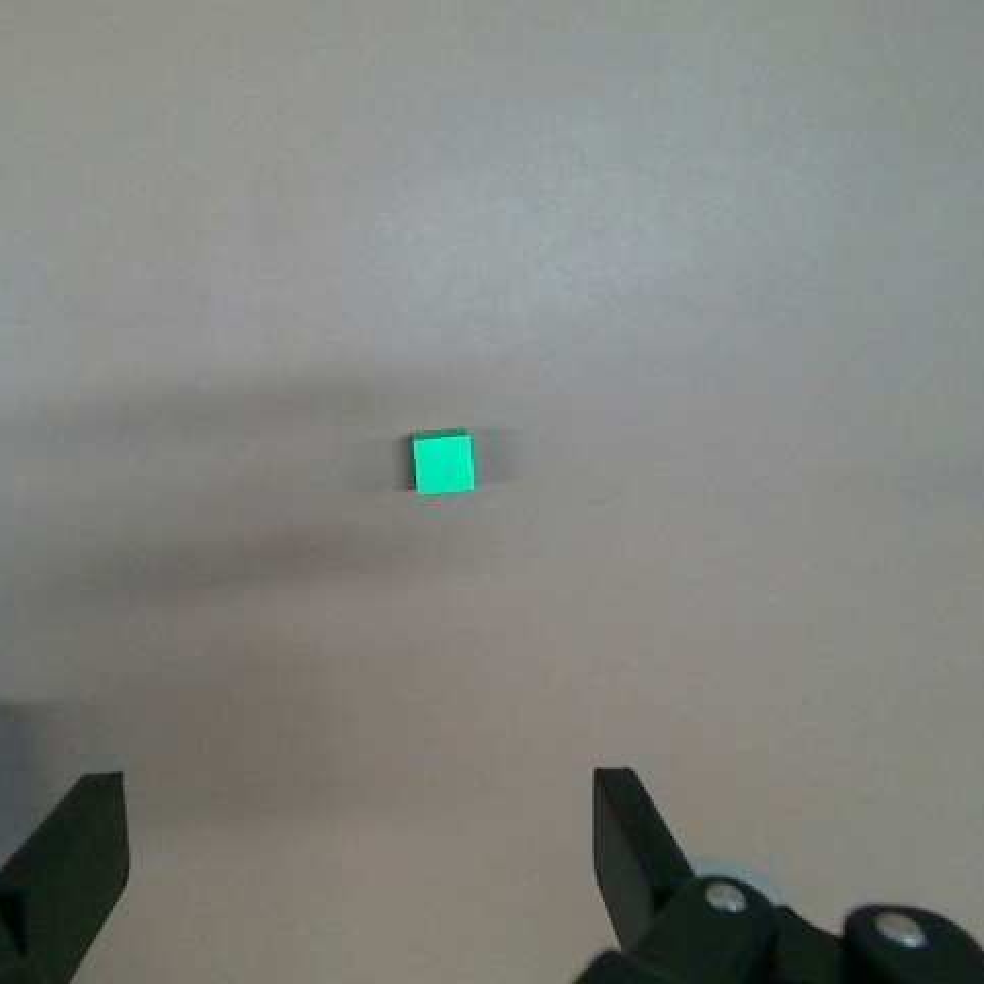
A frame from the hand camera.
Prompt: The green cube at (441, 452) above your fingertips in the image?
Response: Yes.

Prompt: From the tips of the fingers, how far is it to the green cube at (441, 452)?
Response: 13.7 in.

